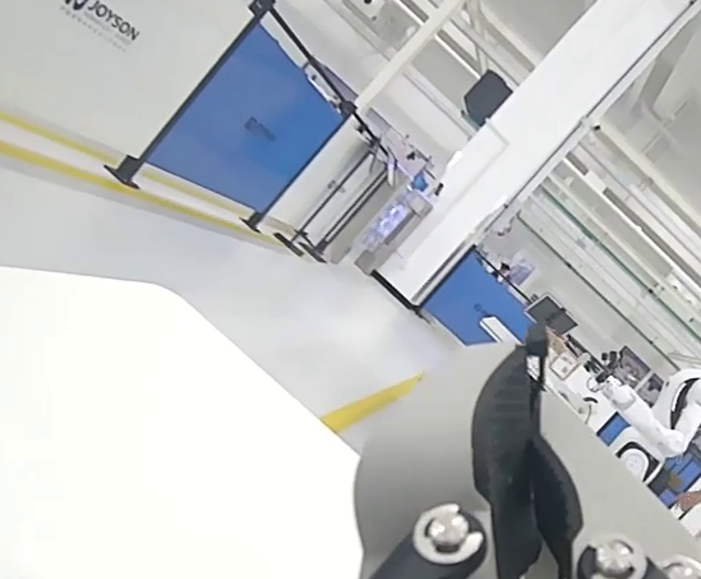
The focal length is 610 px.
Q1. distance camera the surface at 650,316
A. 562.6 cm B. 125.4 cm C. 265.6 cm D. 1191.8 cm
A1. A

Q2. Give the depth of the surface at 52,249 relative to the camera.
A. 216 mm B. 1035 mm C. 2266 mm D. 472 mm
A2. C

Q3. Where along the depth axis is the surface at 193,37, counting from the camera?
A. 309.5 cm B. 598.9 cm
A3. A

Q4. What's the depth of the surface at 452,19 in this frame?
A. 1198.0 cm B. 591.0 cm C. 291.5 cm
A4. B

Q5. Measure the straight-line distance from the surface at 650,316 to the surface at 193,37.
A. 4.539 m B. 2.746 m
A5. A

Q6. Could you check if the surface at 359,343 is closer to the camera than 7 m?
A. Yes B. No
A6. A

